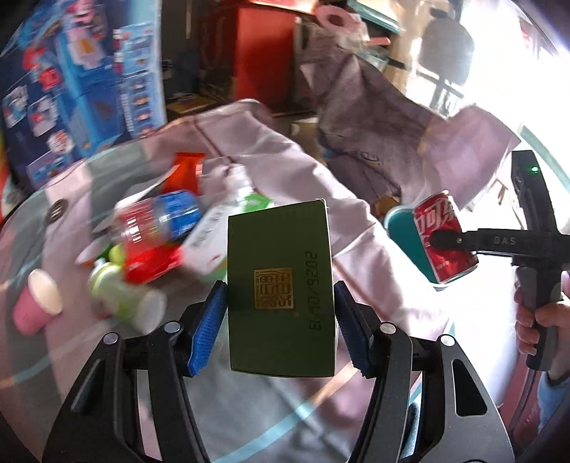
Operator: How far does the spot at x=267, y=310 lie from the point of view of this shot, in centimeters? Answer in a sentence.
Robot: Along the camera's viewing axis, the spot at x=267, y=310 is 10.1 cm out.
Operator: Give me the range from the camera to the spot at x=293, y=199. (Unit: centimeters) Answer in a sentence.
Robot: From the viewpoint of this photo, the spot at x=293, y=199 is 37.0 cm away.
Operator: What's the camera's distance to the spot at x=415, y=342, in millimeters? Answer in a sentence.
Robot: The range from the camera to the spot at x=415, y=342 is 65 mm.
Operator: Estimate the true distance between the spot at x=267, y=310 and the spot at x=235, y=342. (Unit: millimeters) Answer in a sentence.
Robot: Measured in 3D, the distance from the spot at x=267, y=310 to the spot at x=235, y=342 is 25 mm.
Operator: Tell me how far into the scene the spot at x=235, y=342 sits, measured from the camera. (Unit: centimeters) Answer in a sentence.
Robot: Seen from the camera, the spot at x=235, y=342 lies at a depth of 10.2 cm.
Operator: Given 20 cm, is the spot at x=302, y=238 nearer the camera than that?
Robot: yes
